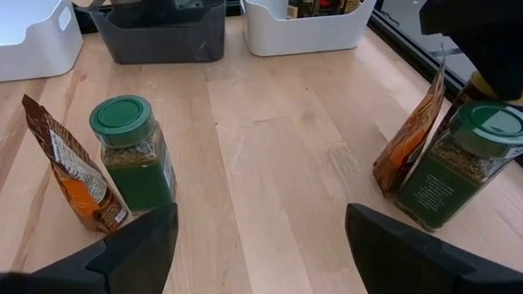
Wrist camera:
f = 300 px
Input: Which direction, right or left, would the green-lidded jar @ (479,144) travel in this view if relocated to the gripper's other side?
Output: Left
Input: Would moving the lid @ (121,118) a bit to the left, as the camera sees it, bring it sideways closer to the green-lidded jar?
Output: No
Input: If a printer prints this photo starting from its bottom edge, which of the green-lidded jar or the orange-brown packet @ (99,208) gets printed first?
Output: The orange-brown packet
